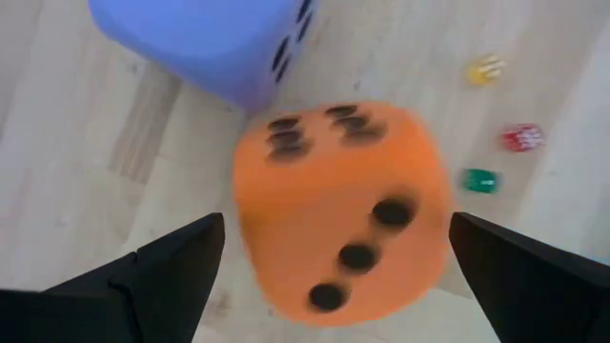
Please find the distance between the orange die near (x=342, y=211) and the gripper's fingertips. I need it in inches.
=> 0.2 inches
